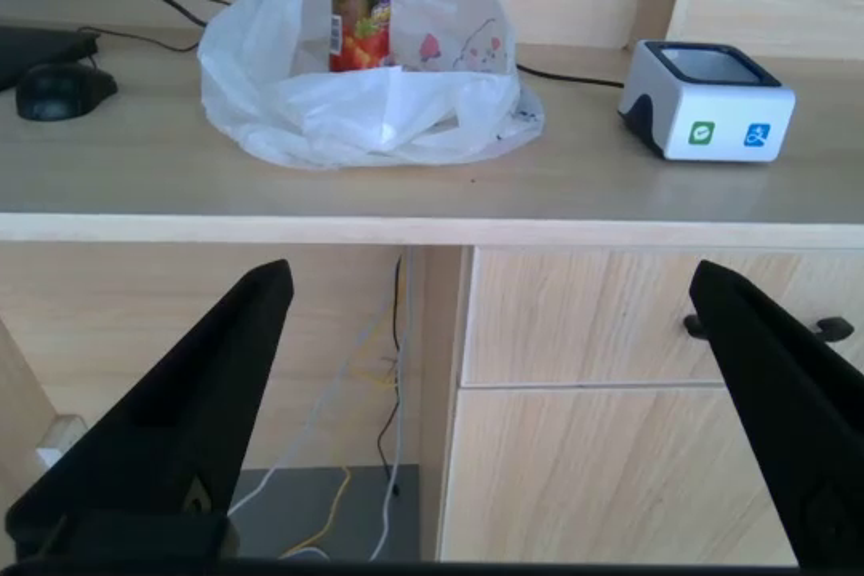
- Measured horizontally, which is nearer the left border of the photo: the white scanner or the purple-capped tea bottle seen at 360,32?
- the purple-capped tea bottle
- Which would survive longer if the image were gradually cropped from the left: the purple-capped tea bottle seen at 360,32 or the white scanner?
- the white scanner
